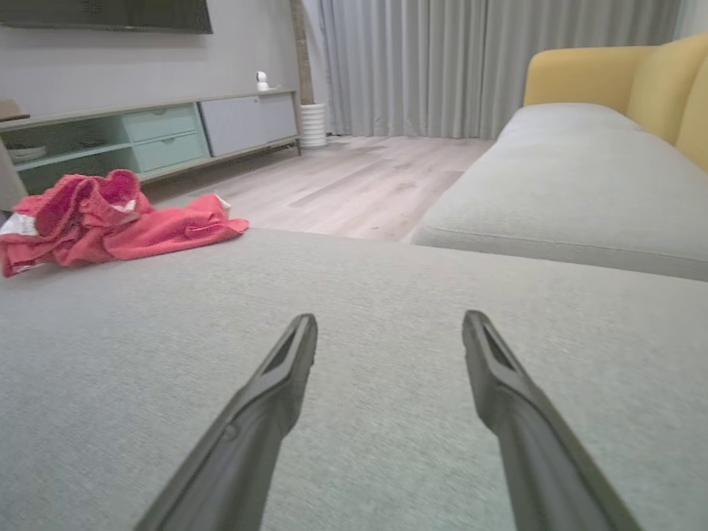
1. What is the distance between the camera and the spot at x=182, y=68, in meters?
2.526 m.
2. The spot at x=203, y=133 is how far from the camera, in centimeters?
231.7 cm.
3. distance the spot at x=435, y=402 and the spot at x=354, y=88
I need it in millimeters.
4106 mm.
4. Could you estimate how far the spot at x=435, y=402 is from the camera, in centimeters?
20.1 cm.
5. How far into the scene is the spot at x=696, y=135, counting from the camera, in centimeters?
99.3 cm.
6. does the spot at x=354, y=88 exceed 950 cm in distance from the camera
No.
